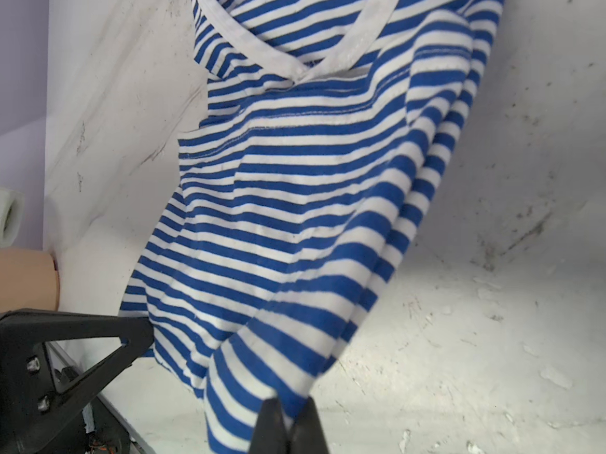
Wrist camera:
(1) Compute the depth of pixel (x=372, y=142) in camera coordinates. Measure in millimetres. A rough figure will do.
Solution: About 161 mm.
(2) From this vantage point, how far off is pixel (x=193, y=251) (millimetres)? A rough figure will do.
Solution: About 226 mm.
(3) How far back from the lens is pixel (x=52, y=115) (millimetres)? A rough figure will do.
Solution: About 552 mm.
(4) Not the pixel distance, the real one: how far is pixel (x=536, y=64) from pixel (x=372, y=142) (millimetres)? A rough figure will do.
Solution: About 68 mm.
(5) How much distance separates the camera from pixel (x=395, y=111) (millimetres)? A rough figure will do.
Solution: About 154 mm.
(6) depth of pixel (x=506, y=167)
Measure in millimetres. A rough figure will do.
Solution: About 150 mm.
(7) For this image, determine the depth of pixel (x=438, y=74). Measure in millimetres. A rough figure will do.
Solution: About 139 mm.
